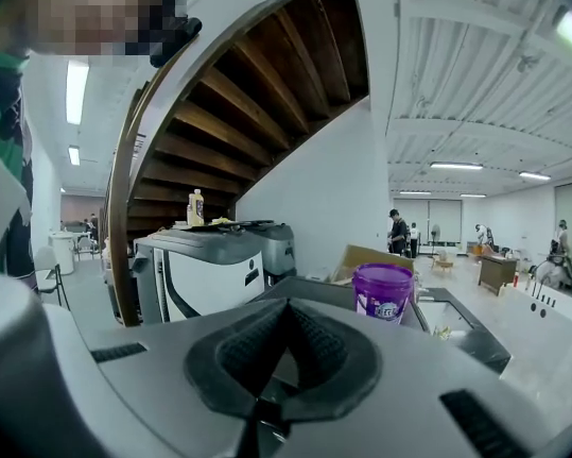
depth of the wooden staircase at (229, 92)
Answer: 0.84 m
Camera-to-surface at (297, 165) range?
Answer: 1.69 m
What distance separates the surface at (195, 231) from the wooden staircase at (229, 92)?
Answer: 0.92 m
Quick one: depth of the surface at (286, 86)?
Answer: 1.04 m
Which is the more distant of the surface at (436, 250) and the surface at (295, 155)?
Answer: the surface at (436, 250)
Please estimate how far the surface at (436, 250) lies from the surface at (297, 165).
Answer: 6.07 m
How far away does the surface at (428, 222) sit from the point where this was shot?
Answer: 4.22 m
The surface at (195, 231) — depth?
Answer: 0.75 m
